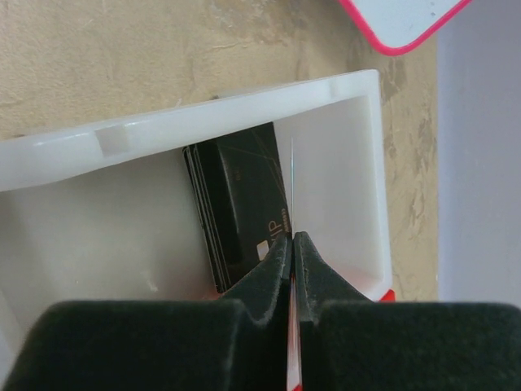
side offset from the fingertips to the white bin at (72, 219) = Left by 91 millimeters
